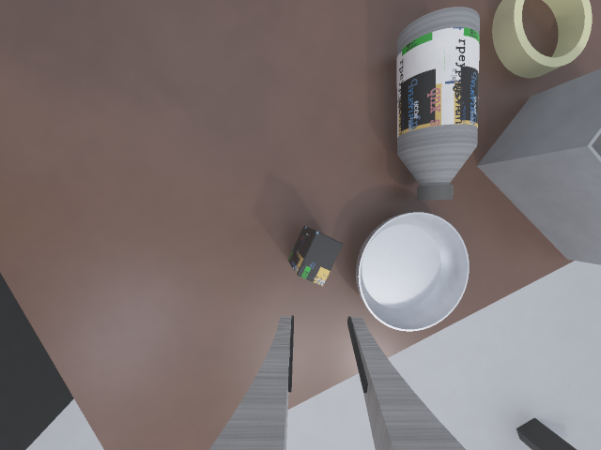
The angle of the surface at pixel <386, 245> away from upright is 90°.
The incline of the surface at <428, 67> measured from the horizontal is 45°.
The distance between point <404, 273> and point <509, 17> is 27 cm.
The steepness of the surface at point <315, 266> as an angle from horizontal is 0°.
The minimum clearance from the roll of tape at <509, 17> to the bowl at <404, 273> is 19 cm.
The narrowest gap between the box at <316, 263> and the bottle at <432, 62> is 9 cm.
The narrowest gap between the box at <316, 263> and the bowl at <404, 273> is 3 cm.
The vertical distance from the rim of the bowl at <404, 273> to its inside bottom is 2 cm.
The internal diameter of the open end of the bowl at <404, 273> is 11 cm.
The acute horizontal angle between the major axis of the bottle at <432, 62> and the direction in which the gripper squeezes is 87°.
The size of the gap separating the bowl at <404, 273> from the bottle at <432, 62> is 1 cm.
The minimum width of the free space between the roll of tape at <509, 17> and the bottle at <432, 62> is 6 cm.
